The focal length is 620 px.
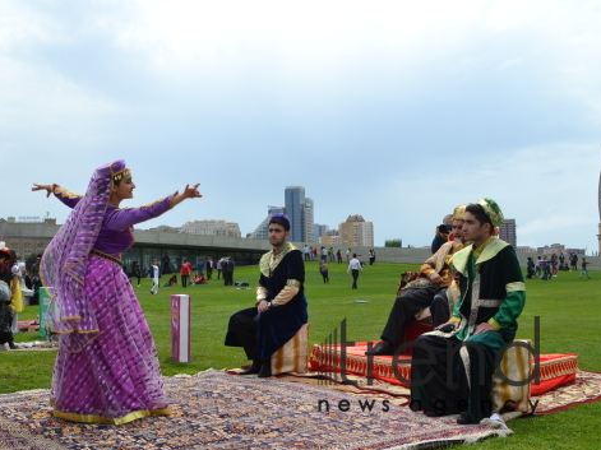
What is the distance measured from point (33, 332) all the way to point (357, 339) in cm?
725

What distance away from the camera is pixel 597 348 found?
31.1 ft

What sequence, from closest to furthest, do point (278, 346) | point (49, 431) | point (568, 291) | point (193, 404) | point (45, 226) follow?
point (49, 431)
point (193, 404)
point (278, 346)
point (568, 291)
point (45, 226)

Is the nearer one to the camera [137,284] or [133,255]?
[137,284]

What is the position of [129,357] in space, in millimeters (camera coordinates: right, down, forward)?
(-1415, 1099, 5042)

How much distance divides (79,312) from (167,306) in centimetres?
1378

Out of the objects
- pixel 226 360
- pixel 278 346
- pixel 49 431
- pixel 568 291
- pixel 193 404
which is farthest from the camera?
pixel 568 291

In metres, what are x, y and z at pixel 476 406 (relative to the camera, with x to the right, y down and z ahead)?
(1.42, 1.47, 5.13)

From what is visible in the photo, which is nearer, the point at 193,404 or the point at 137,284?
the point at 193,404

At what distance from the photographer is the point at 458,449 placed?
4351 millimetres

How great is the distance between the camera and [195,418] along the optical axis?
4977mm

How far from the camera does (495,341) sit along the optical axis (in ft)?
17.6

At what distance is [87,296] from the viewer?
4965 mm

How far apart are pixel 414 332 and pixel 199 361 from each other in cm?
296

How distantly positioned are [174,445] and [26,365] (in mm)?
4710

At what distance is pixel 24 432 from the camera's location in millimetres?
4433

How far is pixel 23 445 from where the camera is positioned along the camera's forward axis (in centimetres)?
412

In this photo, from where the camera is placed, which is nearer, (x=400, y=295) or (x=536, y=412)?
(x=536, y=412)

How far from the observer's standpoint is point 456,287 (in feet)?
22.5

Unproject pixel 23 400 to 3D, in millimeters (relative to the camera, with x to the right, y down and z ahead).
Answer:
(-2529, 1611, 5496)

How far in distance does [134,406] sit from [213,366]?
126 inches

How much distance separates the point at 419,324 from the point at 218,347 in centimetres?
363

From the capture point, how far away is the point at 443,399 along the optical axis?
5384mm
